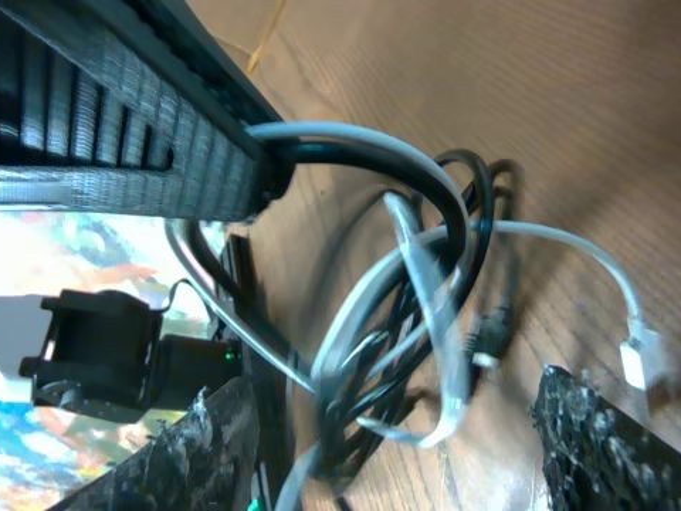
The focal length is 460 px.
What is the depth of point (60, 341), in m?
0.324
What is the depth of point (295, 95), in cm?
56.6
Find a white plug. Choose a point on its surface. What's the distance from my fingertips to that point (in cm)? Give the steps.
Where the fingertips would meet: pixel (383, 422), depth ≈ 9.5 cm
White plug: pixel (641, 348), depth ≈ 16.2 cm
Ahead = object depth − fingertip depth = 16.2 − 9.5 = 6.7 cm
Right of the fingertips ≈ 9.2 cm
Down from the fingertips ≈ -0.1 cm
Total distance = √(ahead² + right² + down²) = √(6.7² + 9.2² + (-0.1)²) = 11.4 cm
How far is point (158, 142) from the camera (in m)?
0.079
